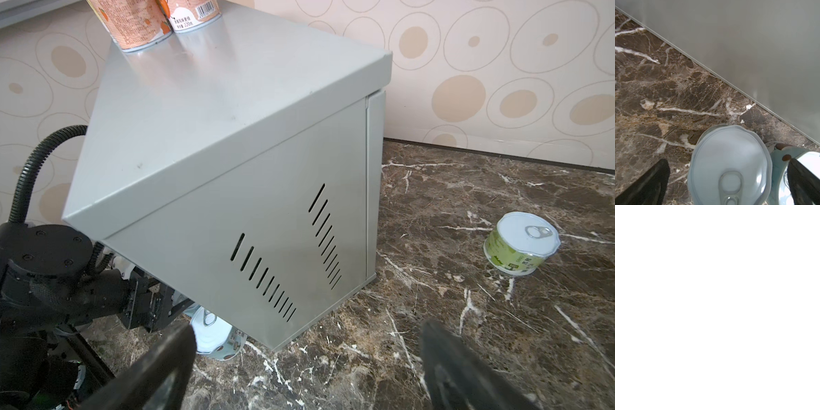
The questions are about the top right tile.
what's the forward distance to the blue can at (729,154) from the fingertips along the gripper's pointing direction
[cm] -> 1.3 centimeters
